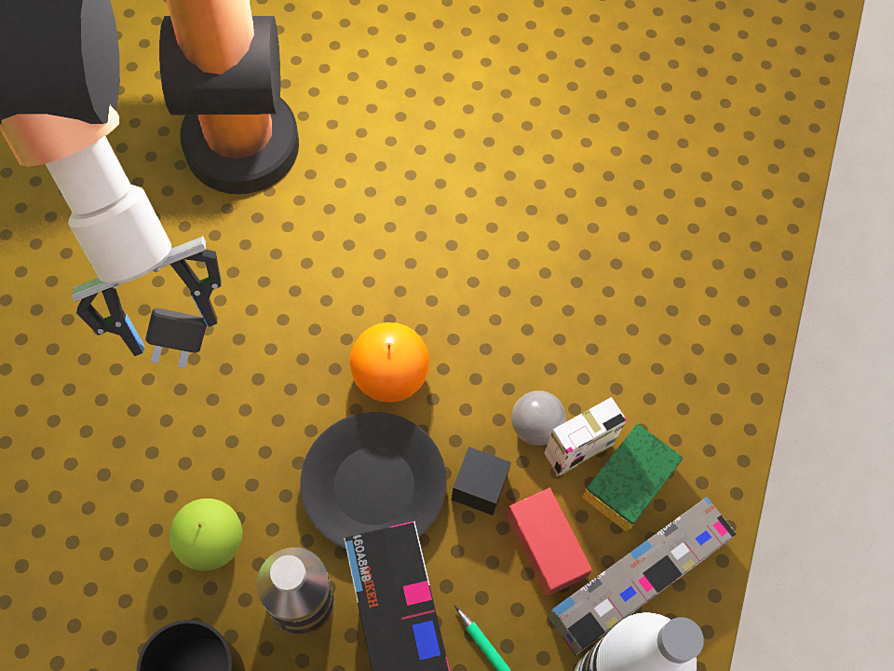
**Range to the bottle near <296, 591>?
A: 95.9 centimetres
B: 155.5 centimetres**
A

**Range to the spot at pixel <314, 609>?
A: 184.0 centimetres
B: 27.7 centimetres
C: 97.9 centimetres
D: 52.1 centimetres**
C

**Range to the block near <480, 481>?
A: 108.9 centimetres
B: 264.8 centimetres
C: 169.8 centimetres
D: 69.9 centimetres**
A

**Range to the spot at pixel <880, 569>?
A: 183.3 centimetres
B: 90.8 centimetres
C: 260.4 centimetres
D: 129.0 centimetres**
A

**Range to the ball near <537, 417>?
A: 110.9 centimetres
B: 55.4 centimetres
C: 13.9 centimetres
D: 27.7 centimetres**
A

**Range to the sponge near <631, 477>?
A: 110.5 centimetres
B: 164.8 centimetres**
A

